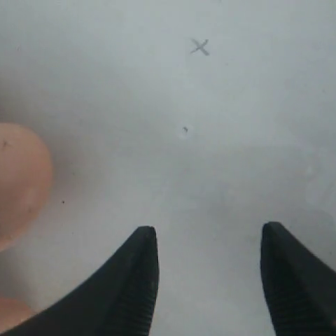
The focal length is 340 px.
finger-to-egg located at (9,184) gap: 8cm.
